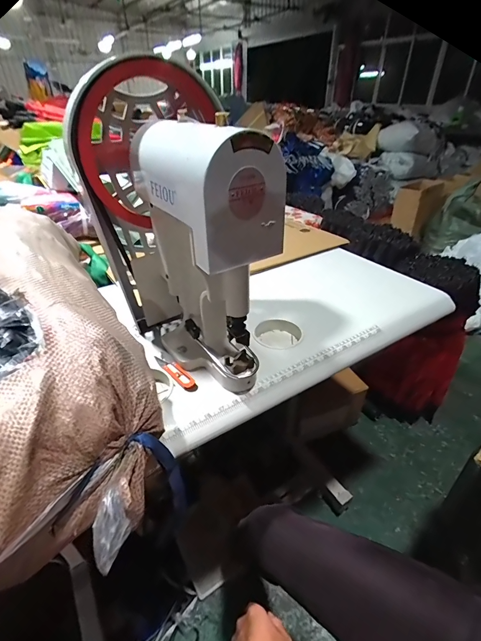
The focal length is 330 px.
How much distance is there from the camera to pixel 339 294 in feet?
3.444

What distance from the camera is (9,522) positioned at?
10.85 inches

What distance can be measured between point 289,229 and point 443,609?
3.274ft

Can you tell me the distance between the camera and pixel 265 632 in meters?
0.426

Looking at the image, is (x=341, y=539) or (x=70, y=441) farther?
(x=341, y=539)

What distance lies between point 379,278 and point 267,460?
2.318ft

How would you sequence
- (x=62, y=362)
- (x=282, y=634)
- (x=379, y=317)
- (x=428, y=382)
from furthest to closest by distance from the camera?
1. (x=428, y=382)
2. (x=379, y=317)
3. (x=282, y=634)
4. (x=62, y=362)

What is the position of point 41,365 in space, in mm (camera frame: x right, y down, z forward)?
(-203, 46, 333)

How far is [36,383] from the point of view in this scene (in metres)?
0.319

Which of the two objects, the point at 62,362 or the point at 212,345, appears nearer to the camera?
the point at 62,362

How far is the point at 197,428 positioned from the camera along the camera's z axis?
0.498 m

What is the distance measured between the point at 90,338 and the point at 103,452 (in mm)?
124

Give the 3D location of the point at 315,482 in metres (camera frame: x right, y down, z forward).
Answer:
(0.255, 0.547, 1.103)

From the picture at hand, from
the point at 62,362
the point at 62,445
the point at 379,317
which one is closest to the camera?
the point at 62,445

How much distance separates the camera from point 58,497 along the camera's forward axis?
0.307 meters

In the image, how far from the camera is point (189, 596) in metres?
0.873

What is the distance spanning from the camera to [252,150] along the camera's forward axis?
34.9 cm

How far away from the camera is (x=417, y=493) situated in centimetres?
110.4

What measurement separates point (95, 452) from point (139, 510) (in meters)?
0.078

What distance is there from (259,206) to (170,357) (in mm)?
333

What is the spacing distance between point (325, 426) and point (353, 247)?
745 millimetres

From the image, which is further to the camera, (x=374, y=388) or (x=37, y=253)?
(x=374, y=388)

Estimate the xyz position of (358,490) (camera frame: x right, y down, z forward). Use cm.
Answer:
(39.5, 56.9, 109.2)
